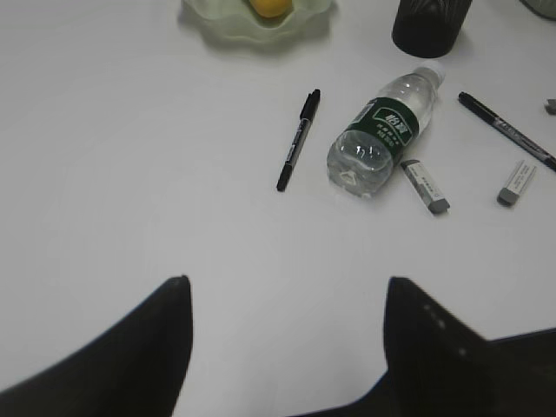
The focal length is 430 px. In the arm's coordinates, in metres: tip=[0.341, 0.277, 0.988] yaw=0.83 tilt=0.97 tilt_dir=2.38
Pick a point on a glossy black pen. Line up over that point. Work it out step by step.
Glossy black pen: at (309, 109)
Where the gripper would land: (270, 415)
Gap right in the picture ≈ 0.035 m
Gap up in the picture ≈ 0.292 m
Picture right, in the arm's axes = (cos(yaw), sin(yaw)) = (cos(0.83), sin(0.83)) = (0.675, 0.738)
Picture up, in the arm's axes = (-sin(yaw), cos(yaw)) = (-0.738, 0.675)
Move = gap right * picture right + gap up * picture up = 0.035 * (0.675, 0.738) + 0.292 * (-0.738, 0.675) = (-0.192, 0.223) m
Target = tip + move = (0.341, 0.277) + (-0.192, 0.223) = (0.149, 0.500) m
Length of the move = sqrt((-0.192)^2 + 0.223^2) = 0.294 m
Lined up before the move (within 0.02 m)? 0.294 >= 0.02, so no
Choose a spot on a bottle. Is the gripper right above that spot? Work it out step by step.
Bottle: at (363, 155)
Where the gripper would land: (270, 415)
Gap right in the picture ≈ 0.076 m
Gap up in the picture ≈ 0.200 m
Picture right, in the arm's axes = (cos(yaw), sin(yaw)) = (cos(0.83), sin(0.83)) = (0.675, 0.738)
Picture up, in the arm's axes = (-sin(yaw), cos(yaw)) = (-0.738, 0.675)
Move = gap right * picture right + gap up * picture up = 0.076 * (0.675, 0.738) + 0.200 * (-0.738, 0.675) = (-0.096, 0.191) m
Target = tip + move = (0.341, 0.277) + (-0.096, 0.191) = (0.245, 0.468) m
Length of the move = sqrt((-0.096)^2 + 0.191^2) = 0.214 m
Lined up (within 0.02 m)? 0.214 >= 0.02, so no
